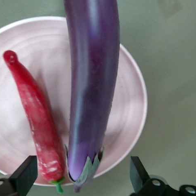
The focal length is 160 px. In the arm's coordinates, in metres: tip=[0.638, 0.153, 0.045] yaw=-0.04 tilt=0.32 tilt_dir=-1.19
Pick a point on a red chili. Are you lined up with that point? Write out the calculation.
Red chili: at (36, 118)
Going straight down, the gripper lands at: (84, 159)
Offset right in the picture ≈ -0.047 m
Offset up in the picture ≈ 0.040 m
Picture right, in the arm's axes = (cos(yaw), sin(yaw)) = (cos(-0.04), sin(-0.04)) = (0.999, -0.040)
Picture up, in the arm's axes = (-sin(yaw), cos(yaw)) = (0.040, 0.999)
Move = offset right × picture right + offset up × picture up = -0.047 × (0.999, -0.040) + 0.040 × (0.040, 0.999) = (-0.045, 0.042) m
Goal = tip + move = (0.638, 0.153) + (-0.045, 0.042) = (0.593, 0.195) m
Distance to move = √((-0.045)² + 0.042²) = 0.062 m
Lined up (within 0.02 m)? 0.062 ≥ 0.02, so no
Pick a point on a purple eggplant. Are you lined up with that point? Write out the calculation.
Purple eggplant: at (90, 89)
Going straight down, the gripper lands at: (84, 159)
Offset right in the picture ≈ 0.006 m
Offset up in the picture ≈ 0.083 m
Picture right, in the arm's axes = (cos(yaw), sin(yaw)) = (cos(-0.04), sin(-0.04)) = (0.999, -0.040)
Picture up, in the arm's axes = (-sin(yaw), cos(yaw)) = (0.040, 0.999)
Move = offset right × picture right + offset up × picture up = 0.006 × (0.999, -0.040) + 0.083 × (0.040, 0.999) = (0.009, 0.083) m
Goal = tip + move = (0.638, 0.153) + (0.009, 0.083) = (0.647, 0.236) m
Distance to move = √(0.009² + 0.083²) = 0.083 m
Lined up (within 0.02 m)? 0.083 ≥ 0.02, so no
